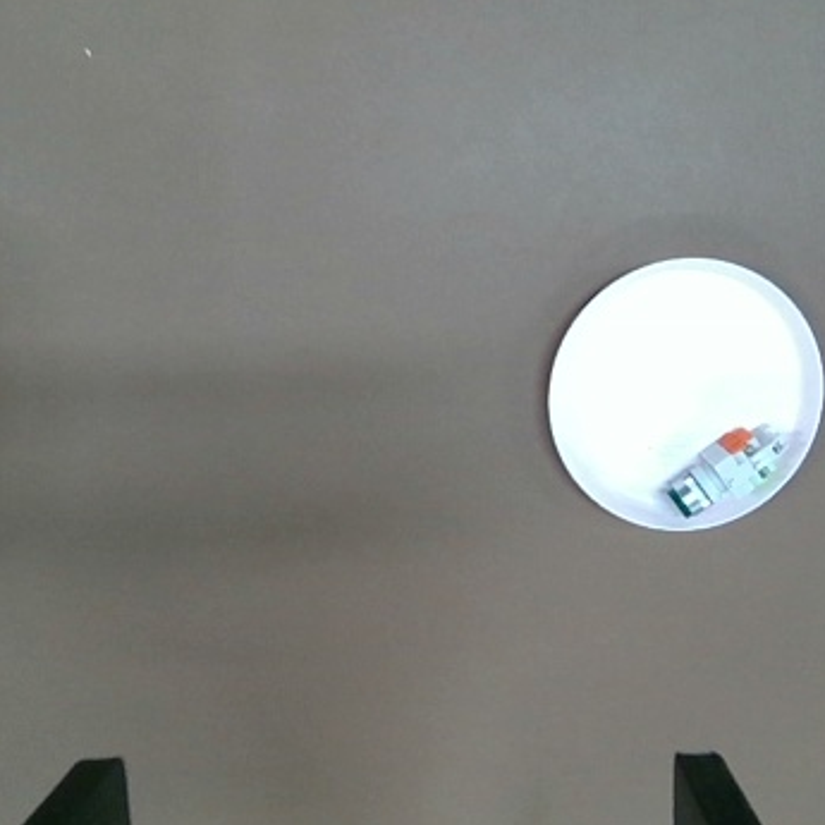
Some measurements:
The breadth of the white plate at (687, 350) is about 18 cm.
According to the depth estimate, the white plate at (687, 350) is 62 cm from the camera.
